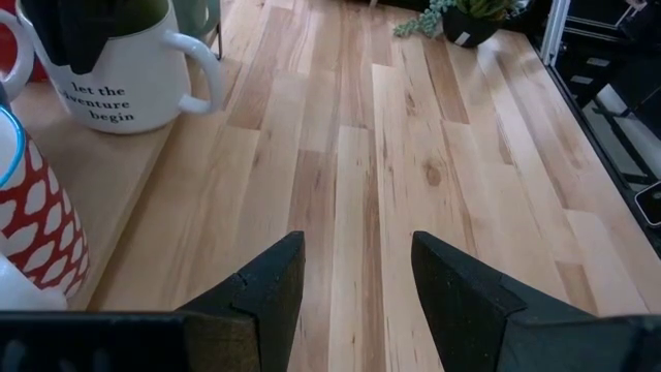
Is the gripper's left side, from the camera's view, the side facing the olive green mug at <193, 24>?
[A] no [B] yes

[B]

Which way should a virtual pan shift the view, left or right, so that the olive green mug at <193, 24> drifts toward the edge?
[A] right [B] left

[A]

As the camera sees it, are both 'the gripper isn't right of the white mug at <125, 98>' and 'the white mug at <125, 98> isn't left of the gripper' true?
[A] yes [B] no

[B]

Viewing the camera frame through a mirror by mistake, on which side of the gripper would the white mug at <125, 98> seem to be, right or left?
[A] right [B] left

[A]

